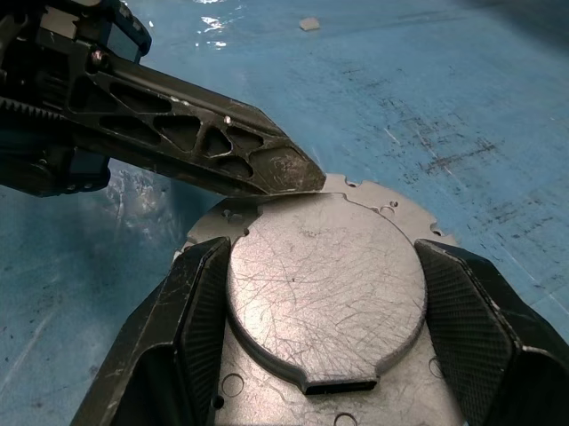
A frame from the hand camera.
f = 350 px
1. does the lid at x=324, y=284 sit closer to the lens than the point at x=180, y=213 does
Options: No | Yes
Yes
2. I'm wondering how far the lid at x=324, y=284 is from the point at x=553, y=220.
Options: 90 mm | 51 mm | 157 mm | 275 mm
157 mm
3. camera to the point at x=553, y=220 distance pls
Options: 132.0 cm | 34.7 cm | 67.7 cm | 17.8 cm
17.8 cm
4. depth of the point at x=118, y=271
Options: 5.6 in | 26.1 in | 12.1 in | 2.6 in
5.6 in
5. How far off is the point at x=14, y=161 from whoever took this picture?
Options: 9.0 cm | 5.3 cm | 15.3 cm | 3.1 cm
9.0 cm
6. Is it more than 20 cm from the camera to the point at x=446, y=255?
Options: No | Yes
No
